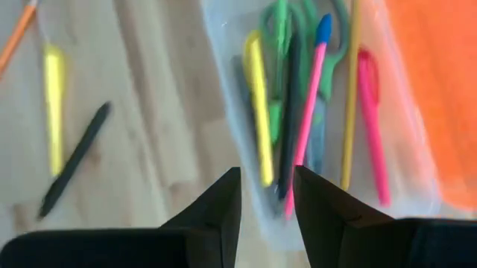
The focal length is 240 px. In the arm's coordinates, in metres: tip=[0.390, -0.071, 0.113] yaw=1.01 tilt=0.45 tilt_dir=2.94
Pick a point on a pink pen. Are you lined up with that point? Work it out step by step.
Pink pen: at (368, 74)
Spot straight below the gripper: (274, 163)
Offset right in the picture ≈ 0.078 m
Offset up in the picture ≈ 0.074 m
Picture right, in the arm's axes = (cos(yaw), sin(yaw)) = (cos(1.01), sin(1.01)) = (0.532, 0.847)
Picture up, in the arm's axes = (-sin(yaw), cos(yaw)) = (-0.847, 0.532)
Move = offset right · picture right + offset up · picture up = 0.078 · (0.532, 0.847) + 0.074 · (-0.847, 0.532) = (-0.021, 0.105) m
New position = tip + move = (0.390, -0.071) + (-0.021, 0.105) = (0.369, 0.034) m
Distance to move = √((-0.021)² + 0.105²) = 0.107 m
Lined up (within 0.02 m)? 0.107 ≥ 0.02, so no
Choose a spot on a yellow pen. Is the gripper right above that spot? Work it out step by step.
Yellow pen: at (254, 67)
Spot straight below the gripper: (274, 163)
Offset right in the picture ≈ -0.017 m
Offset up in the picture ≈ 0.083 m
Picture right, in the arm's axes = (cos(yaw), sin(yaw)) = (cos(1.01), sin(1.01)) = (0.532, 0.847)
Picture up, in the arm's axes = (-sin(yaw), cos(yaw)) = (-0.847, 0.532)
Move = offset right · picture right + offset up · picture up = -0.017 · (0.532, 0.847) + 0.083 · (-0.847, 0.532) = (-0.079, 0.030) m
New position = tip + move = (0.390, -0.071) + (-0.079, 0.030) = (0.311, -0.041) m
Distance to move = √((-0.079)² + 0.030²) = 0.085 m
Lined up (within 0.02 m)? 0.085 ≥ 0.02, so no
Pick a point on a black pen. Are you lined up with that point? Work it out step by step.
Black pen: at (57, 188)
Spot straight below the gripper: (274, 163)
Offset right in the picture ≈ -0.224 m
Offset up in the picture ≈ -0.031 m
Picture right, in the arm's axes = (cos(yaw), sin(yaw)) = (cos(1.01), sin(1.01)) = (0.532, 0.847)
Picture up, in the arm's axes = (-sin(yaw), cos(yaw)) = (-0.847, 0.532)
Move = offset right · picture right + offset up · picture up = -0.224 · (0.532, 0.847) + (-0.031) · (-0.847, 0.532) = (-0.093, -0.206) m
New position = tip + move = (0.390, -0.071) + (-0.093, -0.206) = (0.297, -0.277) m
Distance to move = √((-0.093)² + (-0.206)²) = 0.226 m
Lined up (within 0.02 m)? 0.226 ≥ 0.02, so no
